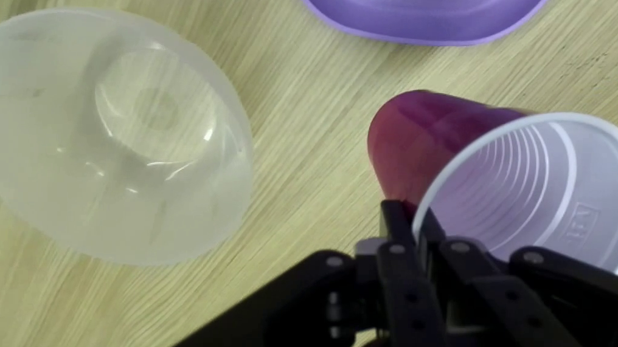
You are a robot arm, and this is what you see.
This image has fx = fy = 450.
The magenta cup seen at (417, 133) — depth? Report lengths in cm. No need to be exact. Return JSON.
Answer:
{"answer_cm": 18}
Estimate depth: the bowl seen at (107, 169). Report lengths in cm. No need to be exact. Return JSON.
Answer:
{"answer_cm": 39}
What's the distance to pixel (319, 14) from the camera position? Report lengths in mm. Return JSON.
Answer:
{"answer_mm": 313}
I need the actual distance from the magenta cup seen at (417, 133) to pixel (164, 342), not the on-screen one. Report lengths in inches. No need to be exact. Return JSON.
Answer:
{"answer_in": 19}
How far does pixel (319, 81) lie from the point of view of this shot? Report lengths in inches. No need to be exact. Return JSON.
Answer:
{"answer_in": 14}
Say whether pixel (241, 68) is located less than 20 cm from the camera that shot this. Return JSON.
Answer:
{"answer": false}
